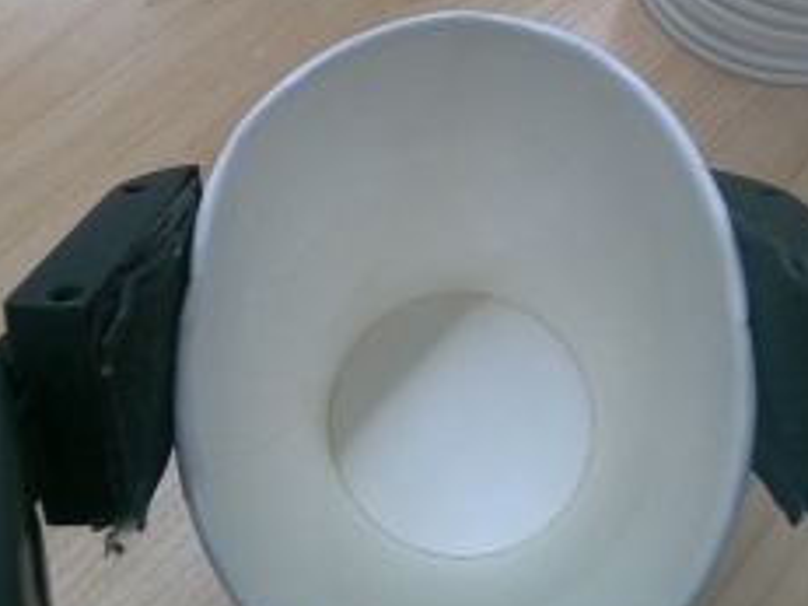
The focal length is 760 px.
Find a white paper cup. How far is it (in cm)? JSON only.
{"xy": [470, 390], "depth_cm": 14.5}
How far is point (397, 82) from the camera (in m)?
0.10
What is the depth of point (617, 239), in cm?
10.3
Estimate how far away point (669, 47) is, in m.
0.19
